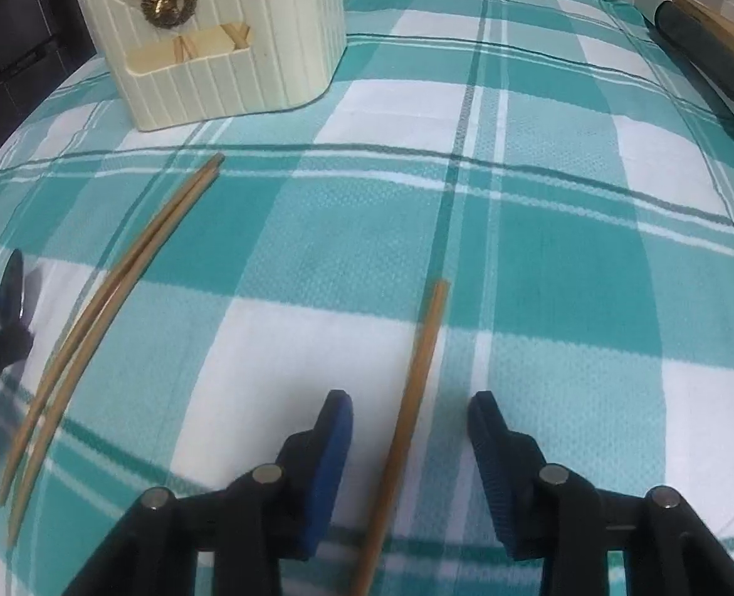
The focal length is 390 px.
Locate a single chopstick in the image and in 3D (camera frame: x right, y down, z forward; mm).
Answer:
(408, 429), at (13, 43, 120)

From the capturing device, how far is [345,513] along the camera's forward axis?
0.108 m

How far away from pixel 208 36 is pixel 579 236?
22.7cm

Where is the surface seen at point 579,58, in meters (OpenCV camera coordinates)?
(0.177, -0.209, 0.247)

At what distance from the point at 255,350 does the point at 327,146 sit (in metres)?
0.117

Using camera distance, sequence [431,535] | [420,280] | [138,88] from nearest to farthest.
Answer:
[431,535]
[420,280]
[138,88]

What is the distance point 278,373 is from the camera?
0.134 metres

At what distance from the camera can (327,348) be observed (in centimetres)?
13.7

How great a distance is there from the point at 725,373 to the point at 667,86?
0.287 m

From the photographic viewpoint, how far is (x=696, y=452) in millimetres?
97

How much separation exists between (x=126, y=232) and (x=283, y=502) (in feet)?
0.572

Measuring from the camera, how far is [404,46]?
0.856ft

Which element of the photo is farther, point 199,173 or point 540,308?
point 199,173

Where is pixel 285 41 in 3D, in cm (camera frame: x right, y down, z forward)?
(-5.0, -14.4, 18.0)

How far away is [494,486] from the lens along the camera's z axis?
0.271 feet

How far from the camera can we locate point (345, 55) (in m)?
0.258

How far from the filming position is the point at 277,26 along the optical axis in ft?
0.558

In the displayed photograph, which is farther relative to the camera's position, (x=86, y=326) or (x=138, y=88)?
(x=138, y=88)
